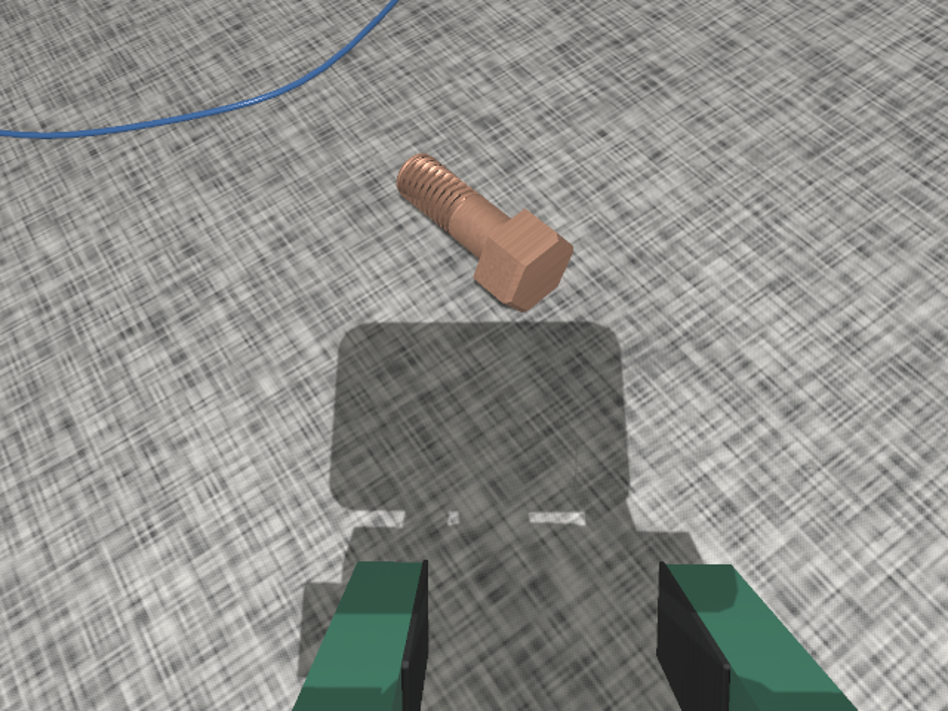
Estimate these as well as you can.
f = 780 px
How much reach is still needed along the approach axis to get level with the point at (259, 65) (cm)?
Answer: About 27.3 cm
What do the fingertips have to move, sideways, up/down and forward/back, to reach the bolt (cm)?
Answer: Left by 0.4 cm, up by 6.6 cm and forward by 15.5 cm
Give the fingertip-relative position of the point at (54, 612), gripper frame. (Unit: cm)
Answer: Left by 14.7 cm, down by 5.4 cm and forward by 11.9 cm
The point at (217, 111), left or right of the fingertips, and how much (cm)?
Answer: Left by 13.4 cm
How far in the gripper's pointing direction does the point at (217, 111) lie beyond the fingertips (cm)?
Answer: About 25.3 cm
Looking through the gripper camera, what's the vertical distance between the gripper's aim line and the point at (259, 65) (cm)?
Answer: Up by 15.6 cm
